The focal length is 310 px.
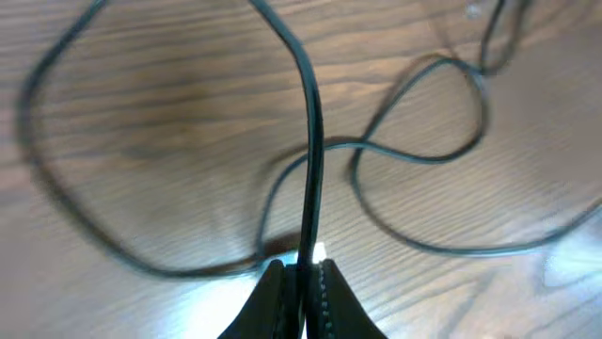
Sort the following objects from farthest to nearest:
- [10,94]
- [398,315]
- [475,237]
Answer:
[475,237] → [398,315] → [10,94]

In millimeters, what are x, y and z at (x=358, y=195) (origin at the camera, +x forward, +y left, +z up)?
(235, -43, -19)

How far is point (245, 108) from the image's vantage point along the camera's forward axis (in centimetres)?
21.9

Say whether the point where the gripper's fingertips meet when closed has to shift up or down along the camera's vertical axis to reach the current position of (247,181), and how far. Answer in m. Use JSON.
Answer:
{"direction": "up", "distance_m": 0.026}

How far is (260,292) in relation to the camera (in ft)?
0.234

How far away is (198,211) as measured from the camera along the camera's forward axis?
0.204m

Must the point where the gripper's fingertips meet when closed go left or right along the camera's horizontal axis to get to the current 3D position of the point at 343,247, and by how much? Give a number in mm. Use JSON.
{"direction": "right", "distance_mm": 31}

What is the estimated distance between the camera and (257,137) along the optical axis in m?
0.219

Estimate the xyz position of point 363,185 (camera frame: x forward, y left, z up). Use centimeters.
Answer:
(23.7, -4.7, -1.2)

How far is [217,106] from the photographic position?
0.700ft

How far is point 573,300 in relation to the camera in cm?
28.2

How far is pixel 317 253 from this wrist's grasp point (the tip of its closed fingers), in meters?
0.130

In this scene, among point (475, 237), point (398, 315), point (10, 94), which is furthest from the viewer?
point (475, 237)

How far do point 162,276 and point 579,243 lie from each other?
1.212ft

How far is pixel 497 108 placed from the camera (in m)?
0.279

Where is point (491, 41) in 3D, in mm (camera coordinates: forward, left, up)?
(284, -177, 120)

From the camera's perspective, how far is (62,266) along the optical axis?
7.14 inches

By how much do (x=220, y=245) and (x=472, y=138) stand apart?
0.229m

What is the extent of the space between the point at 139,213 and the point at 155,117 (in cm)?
6.4

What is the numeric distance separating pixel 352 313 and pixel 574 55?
395mm

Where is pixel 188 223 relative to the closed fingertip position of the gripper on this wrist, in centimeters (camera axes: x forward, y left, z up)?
(10.7, 7.5, -0.2)

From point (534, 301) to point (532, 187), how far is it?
0.335 ft

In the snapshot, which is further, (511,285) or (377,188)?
(511,285)

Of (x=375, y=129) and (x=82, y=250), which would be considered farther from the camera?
(x=375, y=129)

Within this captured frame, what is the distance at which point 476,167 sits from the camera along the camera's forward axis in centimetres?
26.7

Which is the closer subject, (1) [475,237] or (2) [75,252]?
(2) [75,252]

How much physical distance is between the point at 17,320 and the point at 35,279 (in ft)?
0.076
